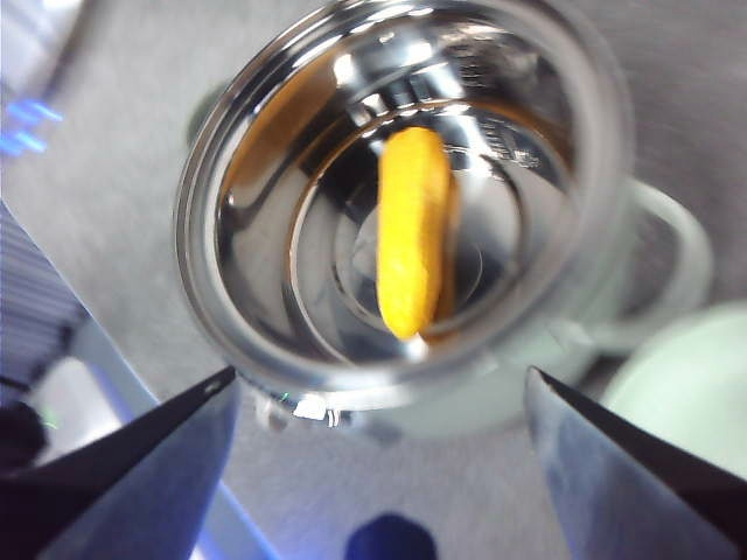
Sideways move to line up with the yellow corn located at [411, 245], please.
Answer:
Right: 1.6 centimetres.
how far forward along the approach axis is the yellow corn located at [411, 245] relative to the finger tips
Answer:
16.4 centimetres.
